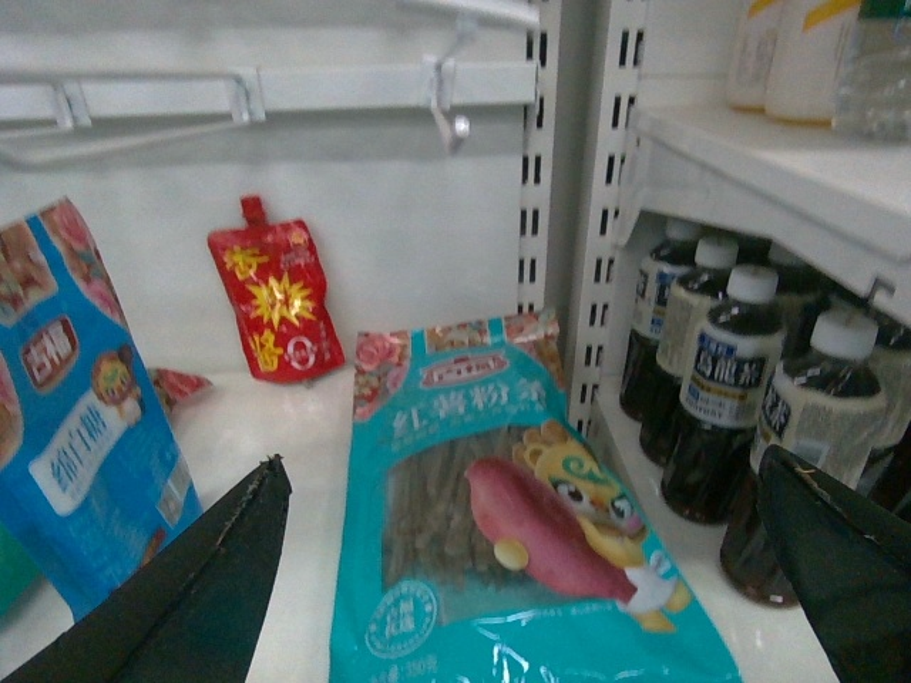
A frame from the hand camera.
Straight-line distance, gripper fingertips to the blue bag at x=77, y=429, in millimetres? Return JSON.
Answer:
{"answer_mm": 276}
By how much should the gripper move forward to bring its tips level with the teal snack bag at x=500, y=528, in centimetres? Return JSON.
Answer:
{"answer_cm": 16.4}
